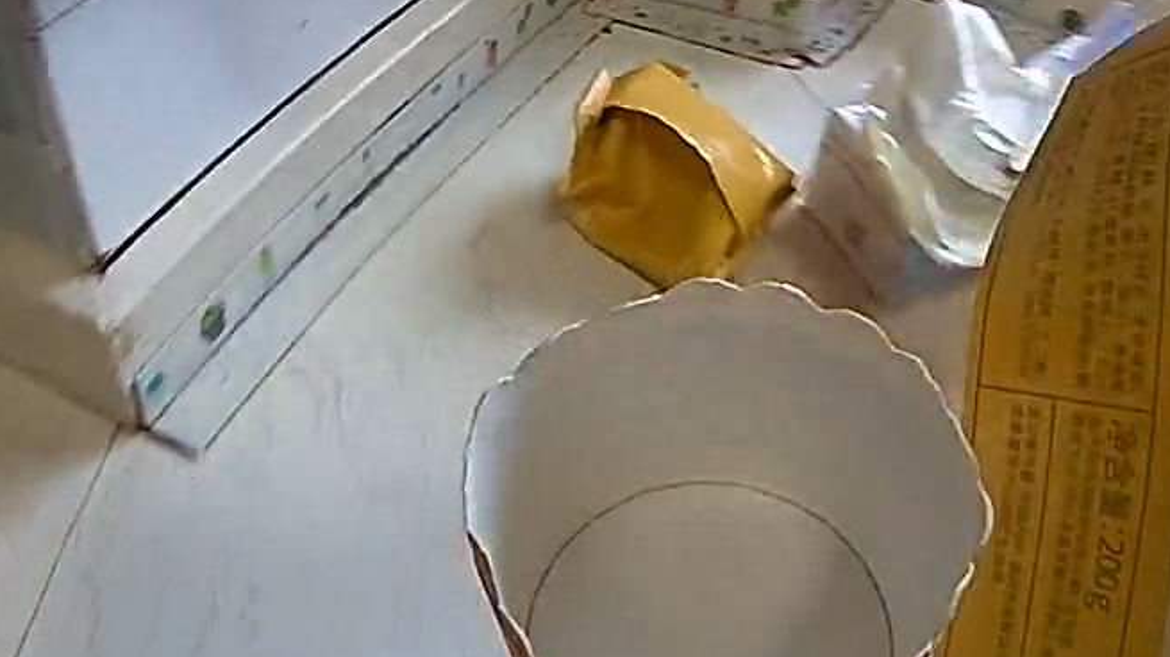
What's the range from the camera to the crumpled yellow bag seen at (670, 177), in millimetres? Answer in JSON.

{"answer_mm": 302}

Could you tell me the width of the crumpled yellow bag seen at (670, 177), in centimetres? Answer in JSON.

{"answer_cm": 6.2}

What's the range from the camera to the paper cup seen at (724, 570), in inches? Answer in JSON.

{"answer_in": 4.7}

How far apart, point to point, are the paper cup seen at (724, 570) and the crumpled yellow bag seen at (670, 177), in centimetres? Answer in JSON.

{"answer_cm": 20.3}

